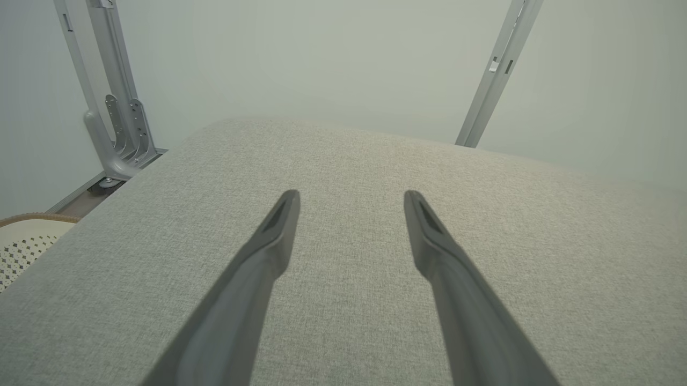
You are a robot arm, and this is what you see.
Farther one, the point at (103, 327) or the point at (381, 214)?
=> point at (381, 214)
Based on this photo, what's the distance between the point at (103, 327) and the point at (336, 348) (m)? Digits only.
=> 0.158
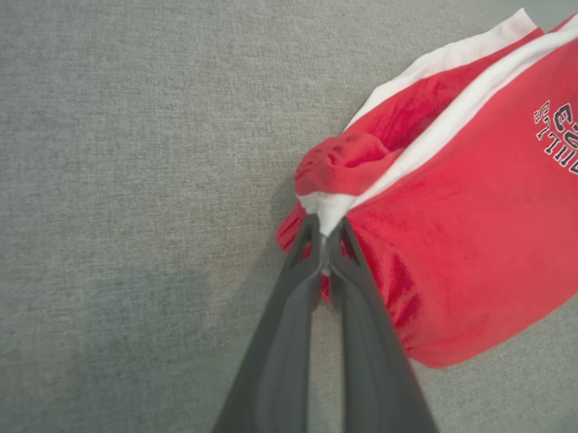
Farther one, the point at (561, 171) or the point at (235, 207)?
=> point at (561, 171)
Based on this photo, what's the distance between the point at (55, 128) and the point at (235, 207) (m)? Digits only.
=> 0.082
